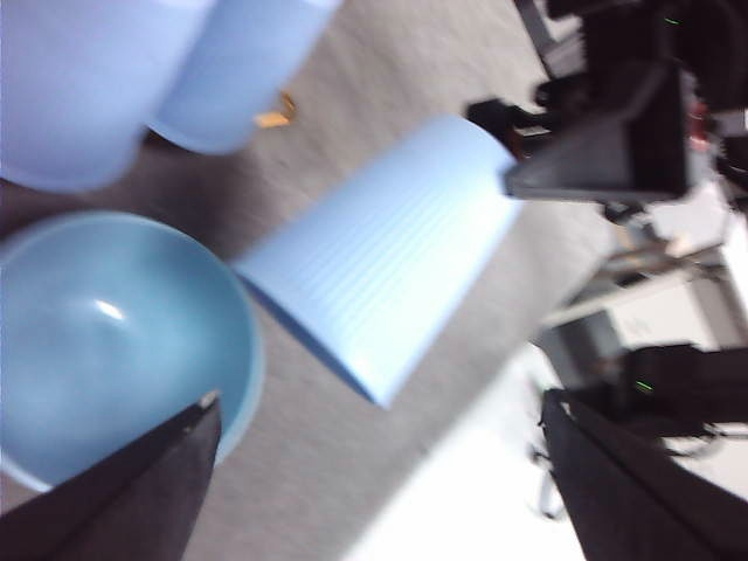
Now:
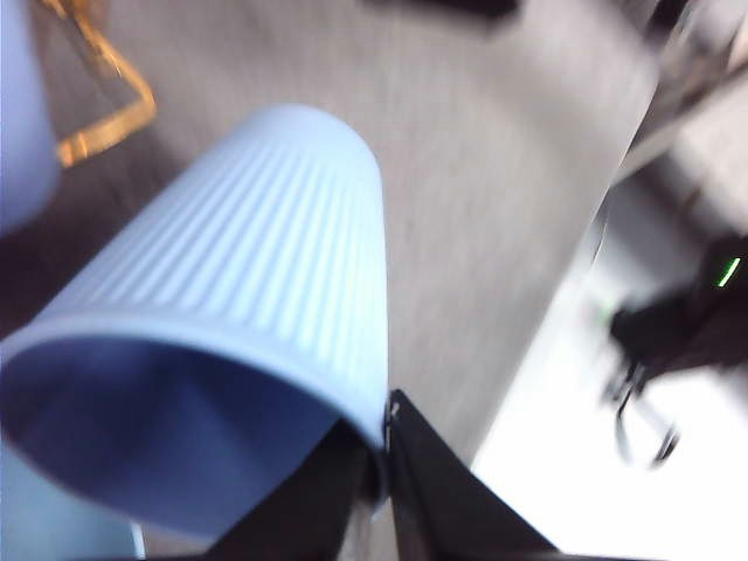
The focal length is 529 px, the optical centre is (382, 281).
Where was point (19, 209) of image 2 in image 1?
[232, 138]
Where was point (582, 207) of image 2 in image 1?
[544, 307]
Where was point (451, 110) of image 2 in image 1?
hidden
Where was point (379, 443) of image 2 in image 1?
on the gripper
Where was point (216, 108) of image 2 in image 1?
[328, 135]
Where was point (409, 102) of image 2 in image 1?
hidden
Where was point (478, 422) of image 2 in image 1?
[445, 426]
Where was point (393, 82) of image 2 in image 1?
hidden
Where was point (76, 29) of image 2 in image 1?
hidden
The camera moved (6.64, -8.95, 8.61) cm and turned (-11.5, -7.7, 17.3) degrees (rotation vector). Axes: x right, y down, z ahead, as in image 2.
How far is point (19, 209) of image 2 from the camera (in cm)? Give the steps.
Match in image 1: (232, 138)
Lens distortion: small
Without the rotation = (232, 138) rotated by (11.5, 7.7, -17.3) degrees = (245, 69)
Shift in x = 245 − 19 = 226 px
Pixels from centre = 245 − 382 = -137 px
Depth = (focal length × move right − pixels from centre × move ahead) ÷ shift = (529 × 6.64 − (-137) × 8.61) ÷ 226 = (3512.56 − (-1179.57)) ÷ 226 = 4692.13 ÷ 226 = 20.8 cm
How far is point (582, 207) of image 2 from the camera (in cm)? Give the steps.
Match in image 1: (544, 307)
Lens distortion: small
Without the rotation = (544, 307) rotated by (11.5, 7.7, -17.3) degrees = (613, 136)
Shift in y = 136 − 207 = -71 px
Pixels from centre = 136 − 281 = -145 px
Depth = (focal length × move down − pixels from centre × move ahead) ÷ shift = (529 × (-8.95) − (-145) × 8.61) ÷ (-71) = (-4734.55 − (-1248.45)) ÷ (-71) = -3486.1 ÷ (-71) = 49.1 cm
